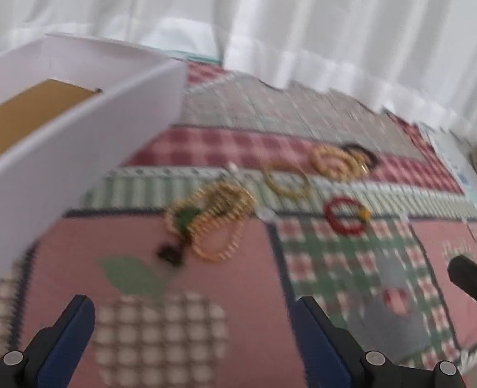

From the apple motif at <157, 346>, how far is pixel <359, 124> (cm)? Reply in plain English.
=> The distance of the apple motif at <157, 346> from pixel <359, 124> is about 60.1 cm.
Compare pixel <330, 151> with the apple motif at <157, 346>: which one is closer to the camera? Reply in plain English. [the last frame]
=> Measured from the camera, the closer of pixel <330, 151> and the apple motif at <157, 346> is the apple motif at <157, 346>.
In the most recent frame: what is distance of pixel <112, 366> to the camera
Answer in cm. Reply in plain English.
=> In camera coordinates, pixel <112, 366> has a depth of 17.0 cm.
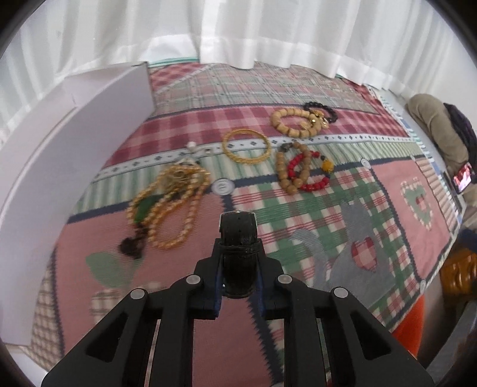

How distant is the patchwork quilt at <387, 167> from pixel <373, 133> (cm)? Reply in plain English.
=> Taking depth into account, pixel <373, 133> and the patchwork quilt at <387, 167> are 10.1 cm apart.
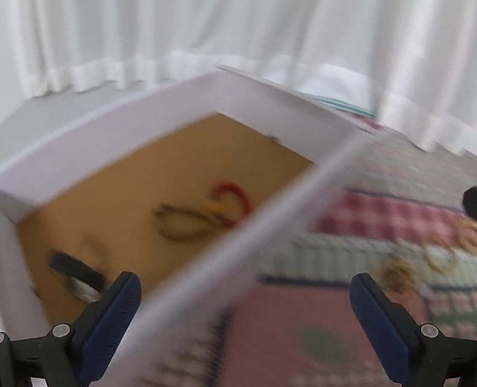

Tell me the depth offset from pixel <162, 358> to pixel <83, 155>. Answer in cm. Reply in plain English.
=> Compared with pixel <162, 358>, pixel <83, 155> is farther from the lens by 15.0 cm.
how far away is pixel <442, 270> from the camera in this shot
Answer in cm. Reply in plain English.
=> The depth at pixel <442, 270> is 27.9 cm.
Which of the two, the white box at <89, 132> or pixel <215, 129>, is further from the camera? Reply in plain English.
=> Between pixel <215, 129> and the white box at <89, 132>, the one that lies farther from the camera is pixel <215, 129>.
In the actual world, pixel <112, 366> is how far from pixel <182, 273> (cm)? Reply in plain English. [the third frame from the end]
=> A string stretched from pixel <112, 366> to pixel <182, 273> would measure 10.4 cm.
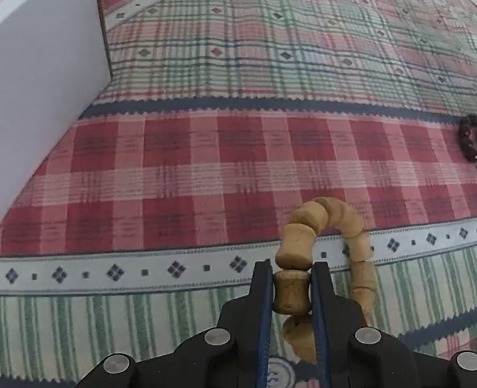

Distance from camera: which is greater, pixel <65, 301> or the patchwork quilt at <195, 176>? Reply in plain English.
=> Depth comparison of pixel <65, 301> and the patchwork quilt at <195, 176>: the farther is the patchwork quilt at <195, 176>.
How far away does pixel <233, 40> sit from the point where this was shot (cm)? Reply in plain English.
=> The camera sees pixel <233, 40> at a depth of 23.8 cm.
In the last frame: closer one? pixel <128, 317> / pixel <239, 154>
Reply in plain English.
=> Comparing pixel <128, 317> and pixel <239, 154>, the smaller distance from the camera belongs to pixel <128, 317>.
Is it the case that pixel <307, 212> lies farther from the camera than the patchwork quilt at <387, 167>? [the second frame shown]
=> No
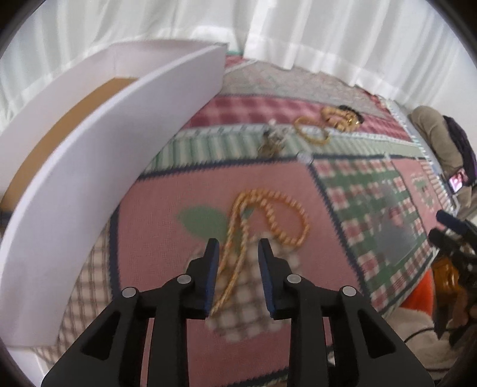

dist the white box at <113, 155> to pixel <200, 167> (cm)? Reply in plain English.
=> Pixel <200, 167> lies at a distance from the white box at <113, 155> of about 10.2 cm.
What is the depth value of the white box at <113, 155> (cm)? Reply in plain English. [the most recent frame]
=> Seen from the camera, the white box at <113, 155> lies at a depth of 13.7 cm.
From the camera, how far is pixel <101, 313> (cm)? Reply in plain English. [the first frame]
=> Pixel <101, 313> lies at roughly 19.8 cm from the camera.
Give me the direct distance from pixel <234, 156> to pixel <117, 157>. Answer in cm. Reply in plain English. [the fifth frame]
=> From pixel <234, 156> to pixel <117, 157> it is 13.6 cm.
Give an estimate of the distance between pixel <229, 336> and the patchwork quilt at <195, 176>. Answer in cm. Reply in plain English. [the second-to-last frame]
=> A straight line from pixel <229, 336> to the patchwork quilt at <195, 176> would be 12.7 cm long.
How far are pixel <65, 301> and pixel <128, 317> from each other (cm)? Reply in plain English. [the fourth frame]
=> Pixel <65, 301> and pixel <128, 317> are 3.7 cm apart.
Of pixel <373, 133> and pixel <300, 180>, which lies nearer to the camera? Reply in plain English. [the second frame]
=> Looking at pixel <373, 133> and pixel <300, 180>, what sits nearer the lens is pixel <300, 180>.
